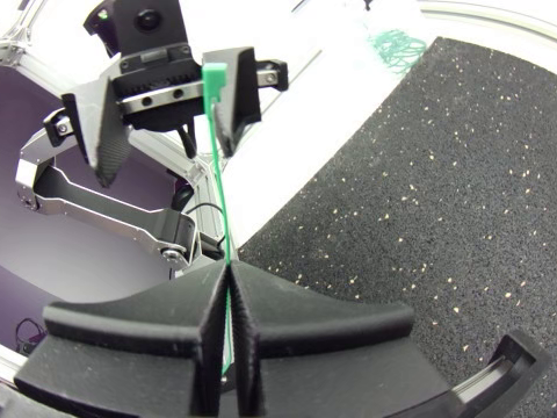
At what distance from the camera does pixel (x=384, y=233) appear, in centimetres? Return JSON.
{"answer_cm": 31.0}
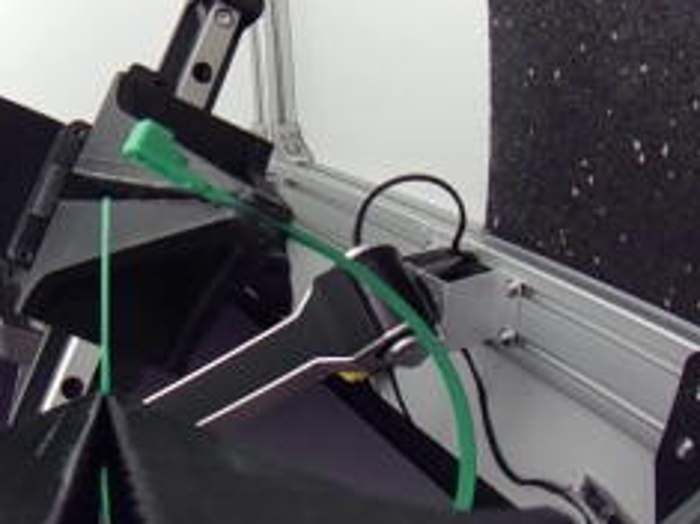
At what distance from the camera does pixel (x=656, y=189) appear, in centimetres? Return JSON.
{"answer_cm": 40.9}
